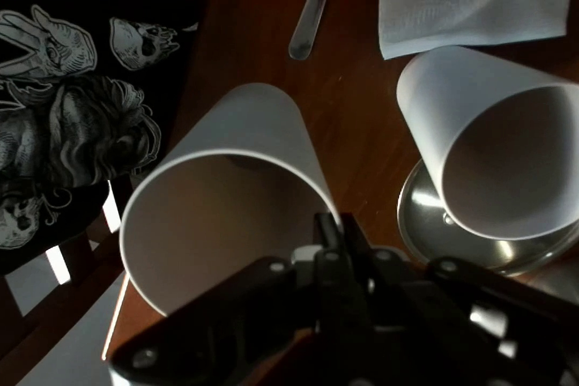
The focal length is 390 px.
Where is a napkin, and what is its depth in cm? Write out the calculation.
Position in the image: (423, 24)
Endpoints: (378, 29), (565, 29)
Size in pixels = 565 − 378 = 187 px
Actual size ≈ 14.5 cm
Depth = focal length × actual size / size in pixels = 390 × 14.5 / 187 = 30.2 cm
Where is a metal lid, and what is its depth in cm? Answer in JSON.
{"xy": [435, 239], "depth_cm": 41.8}
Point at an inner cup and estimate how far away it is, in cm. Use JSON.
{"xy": [523, 180], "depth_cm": 24.0}
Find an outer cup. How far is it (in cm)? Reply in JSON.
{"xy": [502, 193], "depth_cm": 24.3}
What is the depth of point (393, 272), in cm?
11.8
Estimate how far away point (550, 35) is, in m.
0.314
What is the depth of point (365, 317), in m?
0.092
